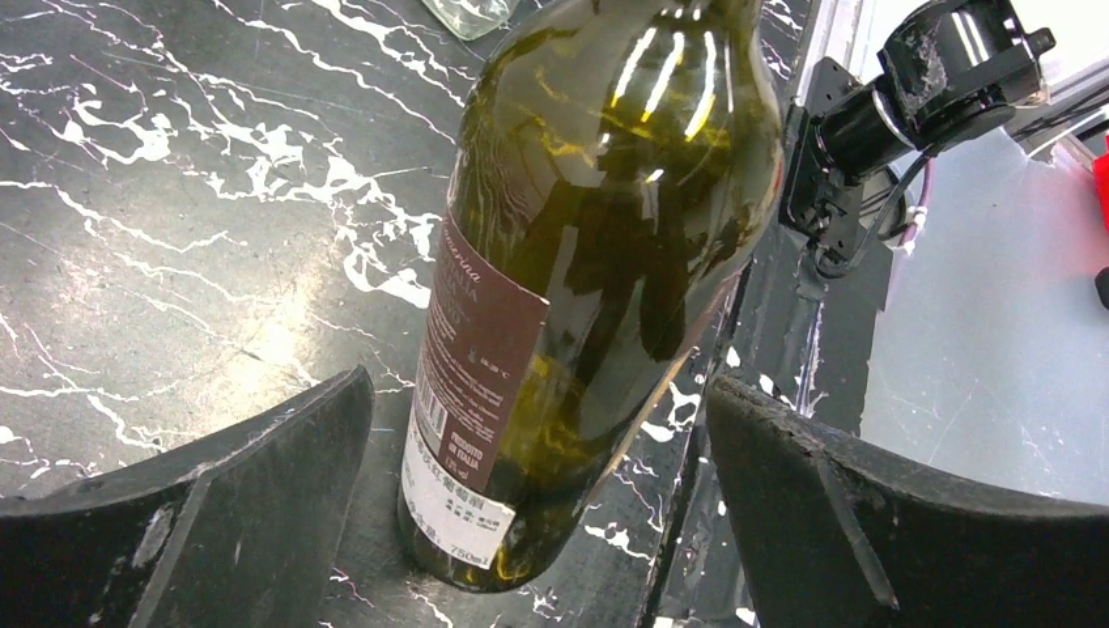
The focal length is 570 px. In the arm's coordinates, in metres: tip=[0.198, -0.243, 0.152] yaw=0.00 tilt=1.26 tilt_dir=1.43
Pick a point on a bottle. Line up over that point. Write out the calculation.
Bottle: pixel (617, 179)
Spot straight below the gripper: (535, 386)
Gap right in the picture ≈ -0.011 m (measured in the arm's xy plane; from this camera angle, the point appears right of the landing spot)
Gap up in the picture ≈ 0.022 m
Picture right, in the arm's axes = (cos(yaw), sin(yaw)) = (cos(0.00), sin(0.00)) = (1.000, 0.000)
Picture up, in the arm's axes = (-sin(yaw), cos(yaw)) = (0.000, 1.000)
Move = gap right · picture right + gap up · picture up = -0.011 · (1.000, 0.000) + 0.022 · (0.000, 1.000) = (-0.011, 0.022) m
New position = tip + move = (0.198, -0.243) + (-0.011, 0.022) = (0.187, -0.221) m
Length of the move = √((-0.011)² + 0.022²) = 0.025 m
Lined up to begin with (within 0.02 m)? 0.025 ≥ 0.02, so no
